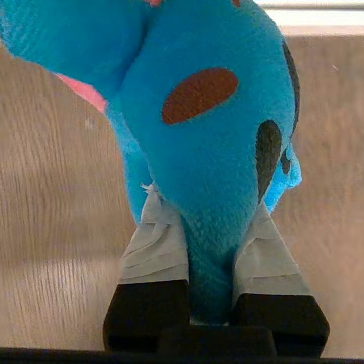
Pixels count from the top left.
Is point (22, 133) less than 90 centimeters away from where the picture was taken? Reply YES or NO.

YES.

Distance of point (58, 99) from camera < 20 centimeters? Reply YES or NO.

NO.

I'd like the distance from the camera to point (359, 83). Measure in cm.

Approximately 60.9 centimeters.

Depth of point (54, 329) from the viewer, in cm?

The camera is 54.9 centimeters from point (54, 329).

